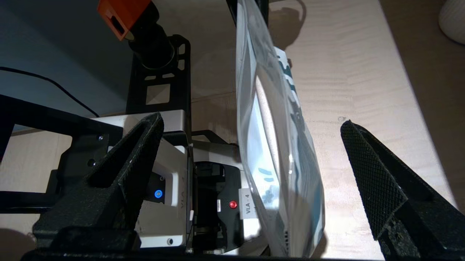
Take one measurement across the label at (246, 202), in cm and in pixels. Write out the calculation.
Real size ~ 9.9 cm
Opposite edges: (246, 188), (248, 218)
Size in the image = sqrt((248 - 246)**2 + (218 - 188)**2) = 30 px
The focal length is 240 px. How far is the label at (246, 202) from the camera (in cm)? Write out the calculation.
Distance from the camera = focal length * real size / size in the image = 240 * 9.9 / 30 = 79.2 cm
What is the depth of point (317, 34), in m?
0.37
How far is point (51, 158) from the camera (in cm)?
130.9
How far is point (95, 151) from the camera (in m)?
0.24
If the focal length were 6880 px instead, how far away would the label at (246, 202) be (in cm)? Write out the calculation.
Distance from the camera = focal length * real size / size in the image = 6880 * 9.9 / 30 = 2270.4 cm
